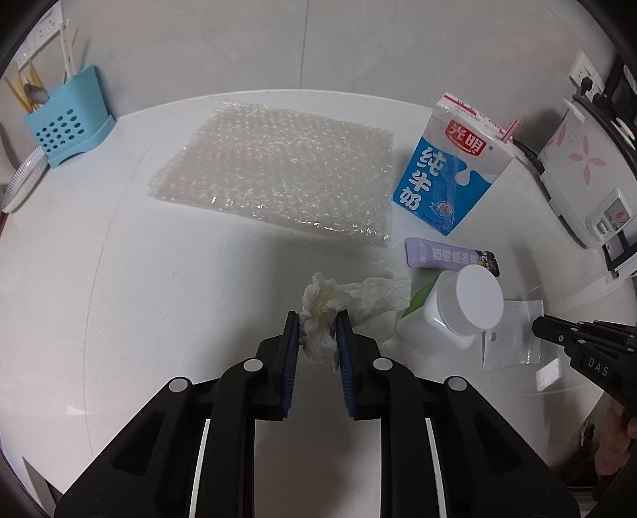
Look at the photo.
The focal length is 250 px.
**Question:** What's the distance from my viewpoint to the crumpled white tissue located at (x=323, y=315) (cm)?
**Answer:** 12.4 cm

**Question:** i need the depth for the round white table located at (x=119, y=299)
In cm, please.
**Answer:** 14.8 cm

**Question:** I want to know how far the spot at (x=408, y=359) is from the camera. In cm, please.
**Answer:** 15.3 cm

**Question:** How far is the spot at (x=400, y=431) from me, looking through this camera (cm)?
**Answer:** 4.7 cm

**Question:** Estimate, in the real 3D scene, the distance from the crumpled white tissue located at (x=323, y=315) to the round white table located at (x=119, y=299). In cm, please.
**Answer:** 16.4 cm

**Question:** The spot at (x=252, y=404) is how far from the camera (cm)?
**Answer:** 6.3 cm

